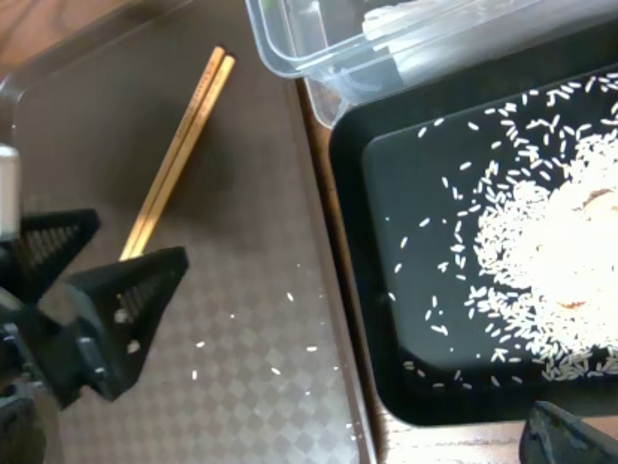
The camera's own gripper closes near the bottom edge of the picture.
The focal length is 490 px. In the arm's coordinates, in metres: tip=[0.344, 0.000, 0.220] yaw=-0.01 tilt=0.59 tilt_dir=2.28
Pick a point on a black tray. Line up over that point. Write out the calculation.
Black tray: pixel (388, 172)
Going straight down, the gripper lands at: (425, 324)
Error right in the picture ≈ -0.023 m
Error up in the picture ≈ 0.098 m
Picture right, in the arm's axes = (cos(yaw), sin(yaw)) = (cos(-0.01), sin(-0.01)) = (1.000, -0.010)
Picture up, in the arm's axes = (-sin(yaw), cos(yaw)) = (0.010, 1.000)
Move = error right × picture right + error up × picture up = -0.023 × (1.000, -0.010) + 0.098 × (0.010, 1.000) = (-0.022, 0.098) m
Target = tip + move = (0.344, 0.000) + (-0.022, 0.098) = (0.322, 0.098) m
Length of the move = √((-0.022)² + 0.098²) = 0.100 m
Lined up before moving (within 0.02 m)? 0.100 ≥ 0.02, so no
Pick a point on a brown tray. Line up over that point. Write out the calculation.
Brown tray: pixel (256, 430)
Going straight down, the gripper lands at: (425, 324)
Error right in the picture ≈ -0.118 m
Error up in the picture ≈ -0.083 m
Picture right, in the arm's axes = (cos(yaw), sin(yaw)) = (cos(-0.01), sin(-0.01)) = (1.000, -0.010)
Picture up, in the arm's axes = (-sin(yaw), cos(yaw)) = (0.010, 1.000)
Move = error right × picture right + error up × picture up = -0.118 × (1.000, -0.010) + (-0.083) × (0.010, 1.000) = (-0.119, -0.082) m
Target = tip + move = (0.344, 0.000) + (-0.119, -0.082) = (0.225, -0.082) m
Length of the move = √((-0.119)² + (-0.082)²) = 0.145 m
Lined up before moving (within 0.02 m)? 0.145 ≥ 0.02, so no
